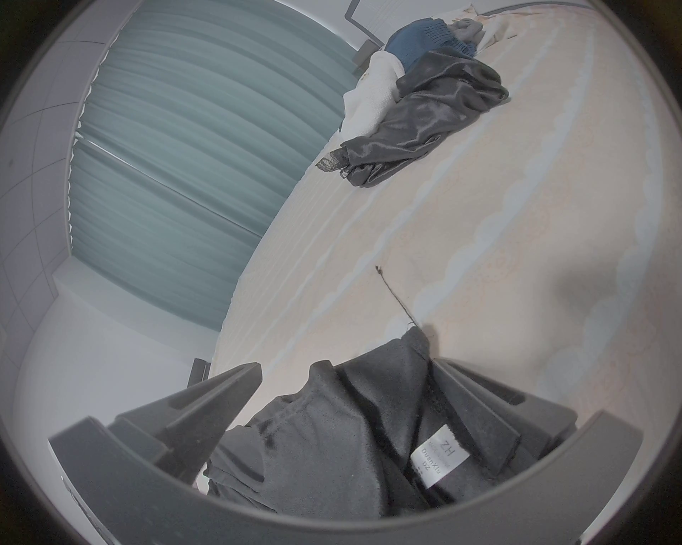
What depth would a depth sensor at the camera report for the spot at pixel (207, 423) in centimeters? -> 5
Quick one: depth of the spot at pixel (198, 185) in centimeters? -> 123
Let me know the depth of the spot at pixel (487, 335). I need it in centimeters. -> 7
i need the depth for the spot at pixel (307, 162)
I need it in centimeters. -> 130
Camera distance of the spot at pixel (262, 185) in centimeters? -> 135
